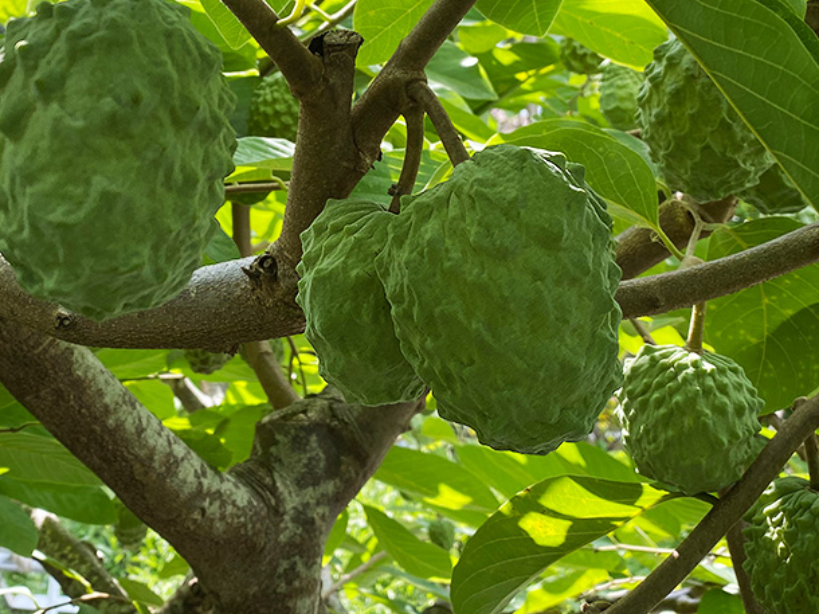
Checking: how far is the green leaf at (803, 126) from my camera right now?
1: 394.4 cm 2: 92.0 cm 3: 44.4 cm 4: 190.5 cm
3
